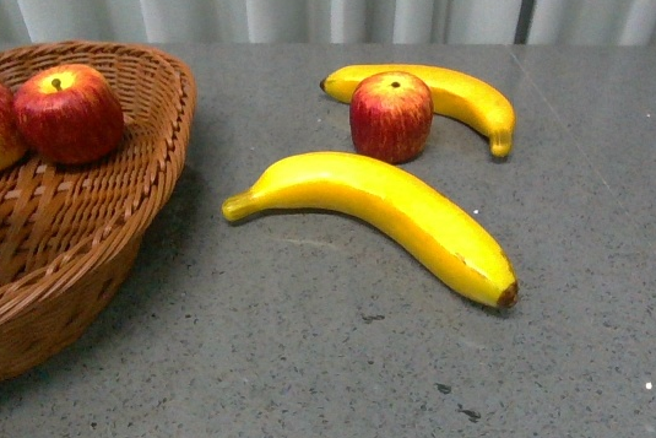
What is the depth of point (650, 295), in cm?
28.6
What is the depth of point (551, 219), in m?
0.344
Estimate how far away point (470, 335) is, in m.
0.266
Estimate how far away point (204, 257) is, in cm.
31.4
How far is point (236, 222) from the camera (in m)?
0.336
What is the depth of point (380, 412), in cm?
22.8
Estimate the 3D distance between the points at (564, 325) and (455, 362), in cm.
7.0
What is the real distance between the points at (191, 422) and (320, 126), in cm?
28.3
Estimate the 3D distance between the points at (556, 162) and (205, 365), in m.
0.318
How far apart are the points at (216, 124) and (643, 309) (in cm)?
36.4
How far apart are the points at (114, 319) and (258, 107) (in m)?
0.266
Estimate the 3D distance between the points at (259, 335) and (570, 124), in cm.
35.8
